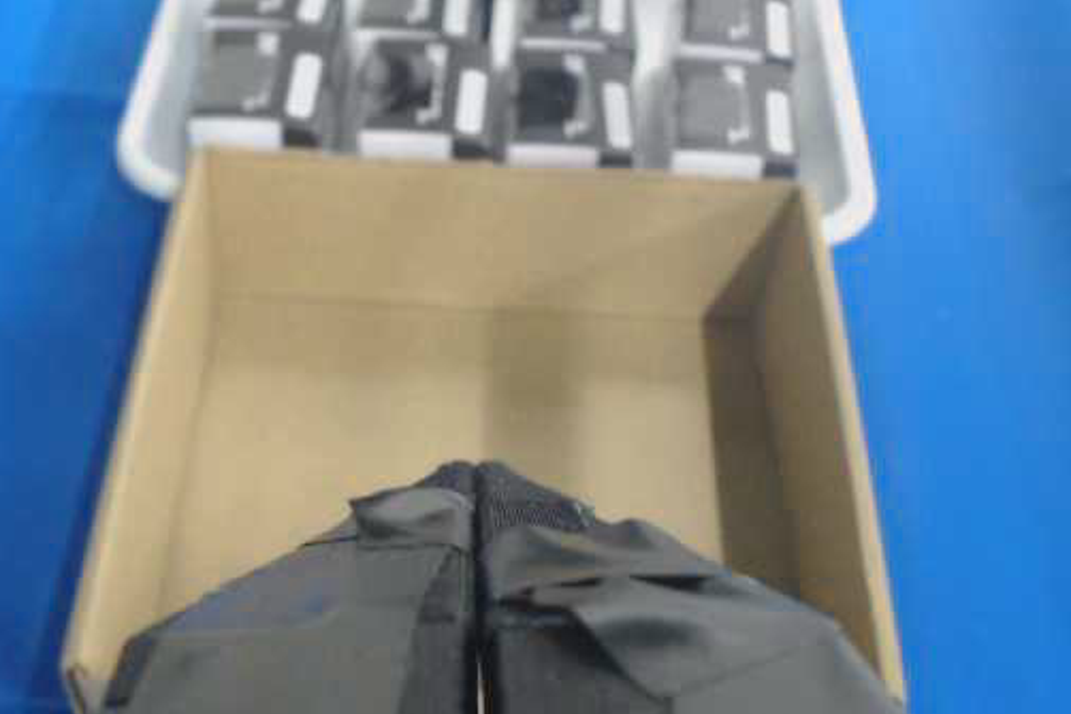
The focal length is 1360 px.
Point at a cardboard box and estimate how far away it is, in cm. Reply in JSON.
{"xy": [363, 322], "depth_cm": 49.2}
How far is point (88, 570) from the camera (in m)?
0.336
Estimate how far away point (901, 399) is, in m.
0.486
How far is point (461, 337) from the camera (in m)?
0.490
